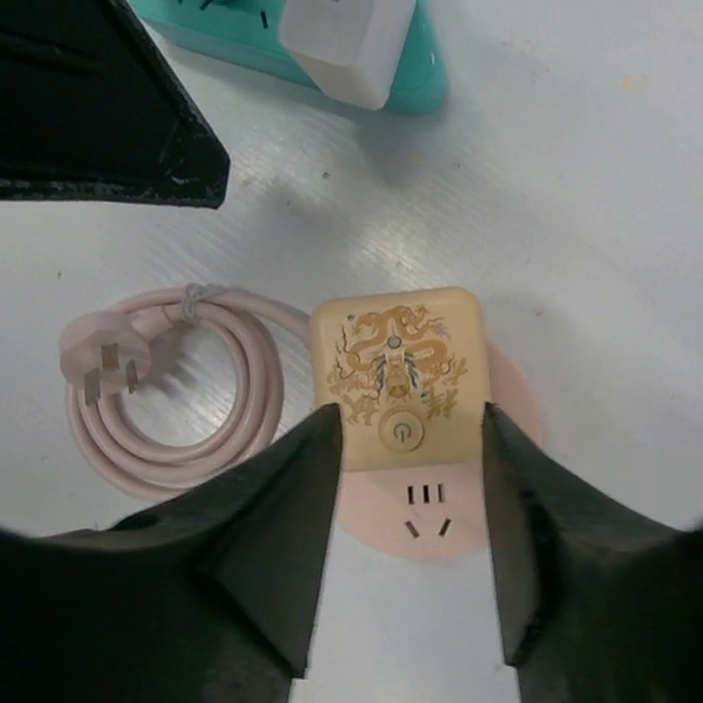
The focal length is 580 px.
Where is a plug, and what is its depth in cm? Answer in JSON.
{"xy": [104, 352], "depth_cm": 24.8}
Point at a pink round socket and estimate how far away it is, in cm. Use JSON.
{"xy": [416, 513], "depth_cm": 24.0}
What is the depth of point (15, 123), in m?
0.094
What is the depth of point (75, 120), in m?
0.100
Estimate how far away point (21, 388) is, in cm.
28.1
